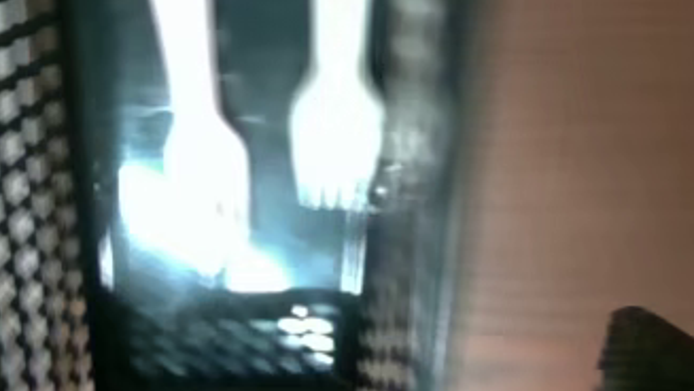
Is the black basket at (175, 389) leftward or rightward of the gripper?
left
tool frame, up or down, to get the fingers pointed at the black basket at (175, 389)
down
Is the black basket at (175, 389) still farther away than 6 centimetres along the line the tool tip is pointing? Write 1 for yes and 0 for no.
1
